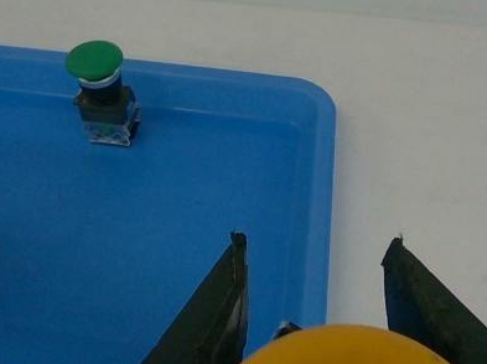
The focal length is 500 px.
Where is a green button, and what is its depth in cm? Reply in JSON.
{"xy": [92, 61], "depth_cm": 33.5}
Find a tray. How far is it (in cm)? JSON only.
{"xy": [78, 244], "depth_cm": 32.8}
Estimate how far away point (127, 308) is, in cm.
30.0
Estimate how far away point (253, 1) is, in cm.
54.9
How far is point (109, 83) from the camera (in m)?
0.340
